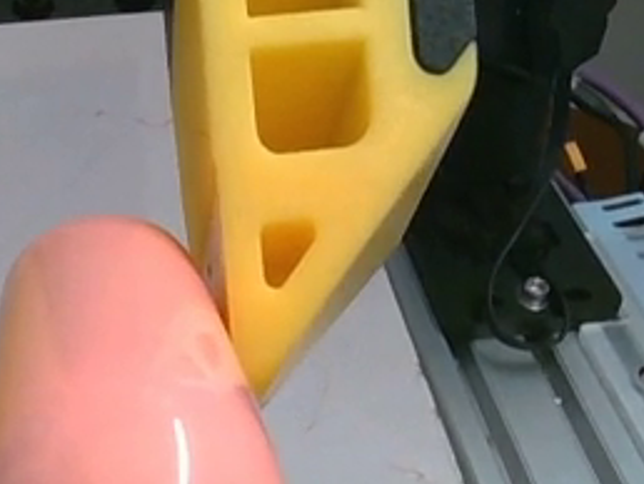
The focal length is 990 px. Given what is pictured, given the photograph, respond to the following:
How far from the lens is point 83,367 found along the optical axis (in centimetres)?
6.5

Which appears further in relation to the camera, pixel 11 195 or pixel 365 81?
pixel 11 195

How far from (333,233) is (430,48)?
0.019 metres

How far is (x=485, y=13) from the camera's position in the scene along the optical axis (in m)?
0.362

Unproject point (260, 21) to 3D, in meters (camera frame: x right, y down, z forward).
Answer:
(-0.006, -0.020, 0.091)

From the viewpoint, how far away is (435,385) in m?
0.369

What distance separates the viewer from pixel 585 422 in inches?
14.26

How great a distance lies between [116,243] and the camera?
79 mm

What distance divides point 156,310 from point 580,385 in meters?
0.323

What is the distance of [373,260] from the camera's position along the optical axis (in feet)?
0.319

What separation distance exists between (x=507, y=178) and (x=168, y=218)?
0.140 meters

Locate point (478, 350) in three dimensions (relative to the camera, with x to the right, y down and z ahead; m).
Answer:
(0.057, 0.041, 0.385)

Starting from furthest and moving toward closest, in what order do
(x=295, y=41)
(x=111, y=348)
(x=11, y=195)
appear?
1. (x=11, y=195)
2. (x=295, y=41)
3. (x=111, y=348)

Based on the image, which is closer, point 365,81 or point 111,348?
point 111,348

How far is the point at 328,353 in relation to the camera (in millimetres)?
373

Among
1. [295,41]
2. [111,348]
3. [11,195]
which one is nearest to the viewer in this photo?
[111,348]

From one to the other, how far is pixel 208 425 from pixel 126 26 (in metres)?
0.509

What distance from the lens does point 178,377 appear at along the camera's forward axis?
0.066 meters

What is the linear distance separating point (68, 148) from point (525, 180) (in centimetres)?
20.5

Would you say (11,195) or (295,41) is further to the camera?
(11,195)

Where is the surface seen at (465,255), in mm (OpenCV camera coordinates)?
(55, 6, 404)

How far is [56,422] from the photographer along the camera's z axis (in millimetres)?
61
